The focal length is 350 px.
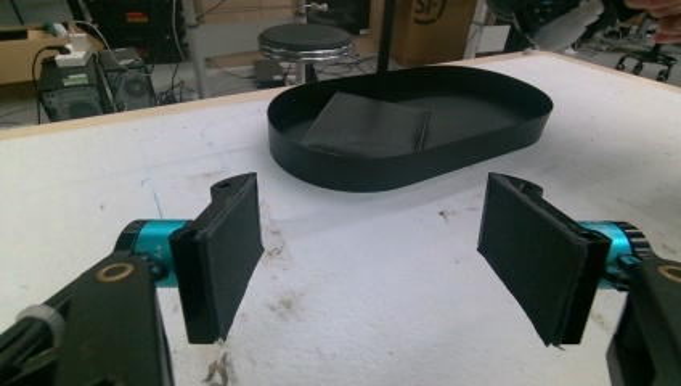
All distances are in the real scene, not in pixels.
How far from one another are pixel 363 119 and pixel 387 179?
3.69 inches

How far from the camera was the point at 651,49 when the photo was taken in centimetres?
297.9

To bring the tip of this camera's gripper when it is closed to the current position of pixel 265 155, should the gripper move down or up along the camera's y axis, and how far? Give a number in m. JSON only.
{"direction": "up", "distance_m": 0.040}

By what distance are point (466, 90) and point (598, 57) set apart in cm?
362.2

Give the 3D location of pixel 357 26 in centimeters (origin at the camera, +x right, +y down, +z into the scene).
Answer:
(12.8, -128.3, 267.8)

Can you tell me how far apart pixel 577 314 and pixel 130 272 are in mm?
93

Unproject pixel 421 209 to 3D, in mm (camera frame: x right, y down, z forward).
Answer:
(58, 12, 249)

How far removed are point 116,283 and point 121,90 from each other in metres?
1.618

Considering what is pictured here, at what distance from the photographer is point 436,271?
204 mm

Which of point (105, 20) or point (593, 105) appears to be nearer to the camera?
point (593, 105)

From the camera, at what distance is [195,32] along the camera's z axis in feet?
5.276

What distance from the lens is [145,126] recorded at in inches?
13.11

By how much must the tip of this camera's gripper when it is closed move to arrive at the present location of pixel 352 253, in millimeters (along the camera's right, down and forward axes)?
(-2, 29, 98)

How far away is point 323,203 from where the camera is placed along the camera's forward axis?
0.818 ft

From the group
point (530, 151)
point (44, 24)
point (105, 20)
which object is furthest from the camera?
point (105, 20)

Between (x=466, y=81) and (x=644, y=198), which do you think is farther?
(x=466, y=81)

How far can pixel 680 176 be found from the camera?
303 millimetres

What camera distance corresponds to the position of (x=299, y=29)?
4.007 ft

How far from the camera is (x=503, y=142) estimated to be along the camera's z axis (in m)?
0.304

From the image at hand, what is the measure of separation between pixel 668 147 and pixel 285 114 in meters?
0.383

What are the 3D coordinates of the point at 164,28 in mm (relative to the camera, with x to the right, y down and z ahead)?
(-1133, -1061, 2226)

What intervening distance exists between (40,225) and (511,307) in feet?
0.938

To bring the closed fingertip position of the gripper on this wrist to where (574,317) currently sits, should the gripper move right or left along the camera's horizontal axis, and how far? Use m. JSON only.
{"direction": "right", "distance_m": 0.042}

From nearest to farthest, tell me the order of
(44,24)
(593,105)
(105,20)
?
(593,105)
(44,24)
(105,20)

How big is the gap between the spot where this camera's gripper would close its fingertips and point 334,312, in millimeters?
85

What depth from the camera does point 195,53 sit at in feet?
5.435

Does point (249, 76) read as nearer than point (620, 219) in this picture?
No
